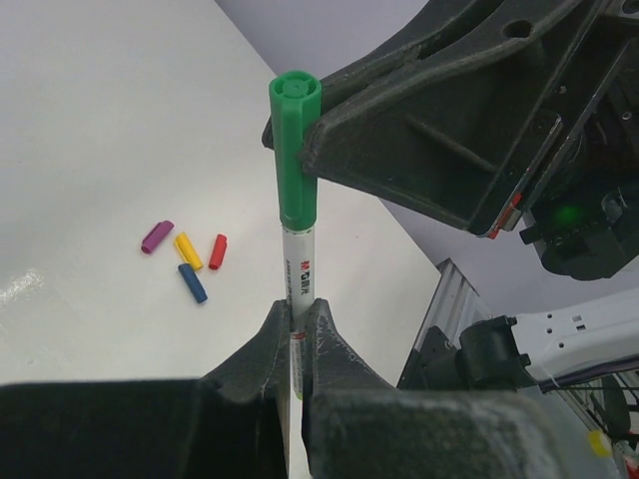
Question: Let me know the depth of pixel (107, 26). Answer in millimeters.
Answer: 491 millimeters

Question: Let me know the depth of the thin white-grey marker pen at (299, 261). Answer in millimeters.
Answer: 125 millimeters

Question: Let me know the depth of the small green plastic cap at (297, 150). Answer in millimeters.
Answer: 97 millimeters

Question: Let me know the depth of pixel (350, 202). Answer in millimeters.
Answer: 657 millimeters

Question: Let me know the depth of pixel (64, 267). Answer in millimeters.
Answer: 318 millimeters

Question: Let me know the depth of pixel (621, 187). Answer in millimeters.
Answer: 218 millimeters

